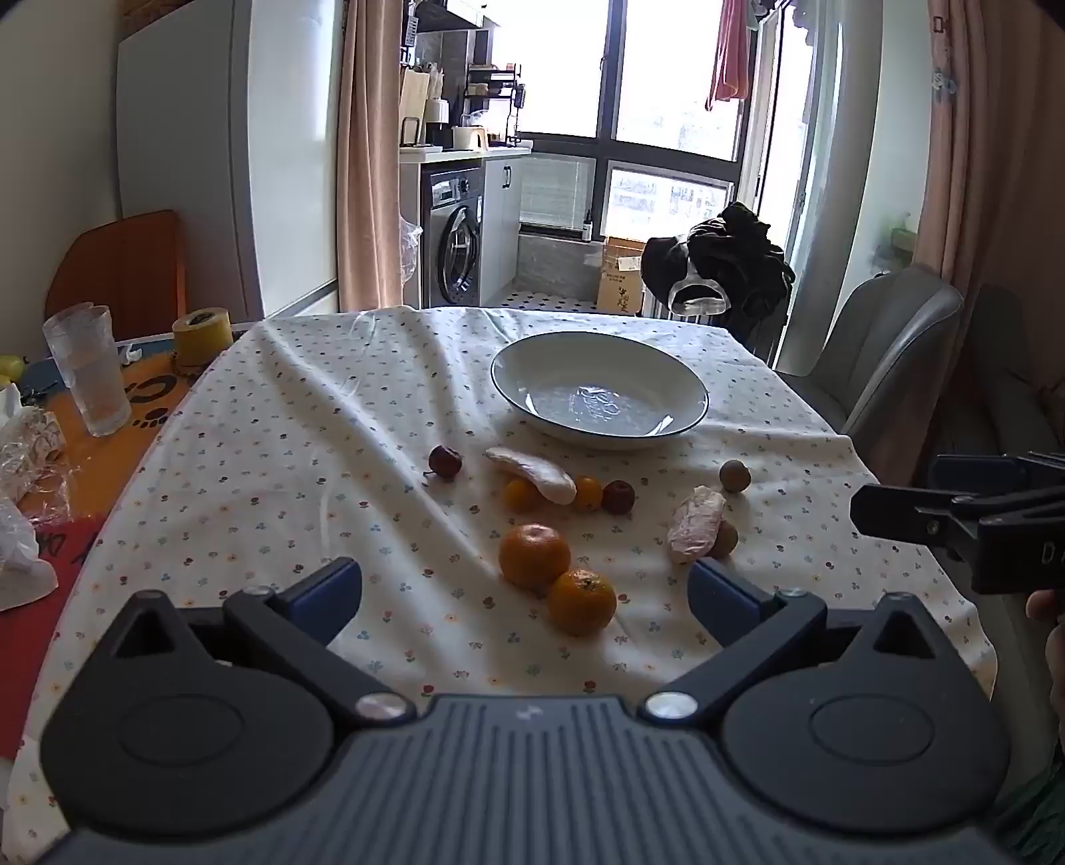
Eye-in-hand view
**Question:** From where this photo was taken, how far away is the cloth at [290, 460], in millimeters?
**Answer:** That's 384 millimeters.

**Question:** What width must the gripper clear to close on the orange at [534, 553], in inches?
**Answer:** The orange at [534, 553]: about 1.7 inches.

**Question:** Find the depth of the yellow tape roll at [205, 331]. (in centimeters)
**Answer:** The camera is 51.3 centimeters from the yellow tape roll at [205, 331].

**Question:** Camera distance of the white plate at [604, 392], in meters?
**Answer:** Roughly 0.507 meters from the viewpoint.

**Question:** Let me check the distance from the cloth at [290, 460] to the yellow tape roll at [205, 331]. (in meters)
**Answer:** About 0.285 meters.

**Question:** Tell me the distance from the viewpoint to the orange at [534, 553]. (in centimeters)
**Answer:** 28.8 centimeters or so.

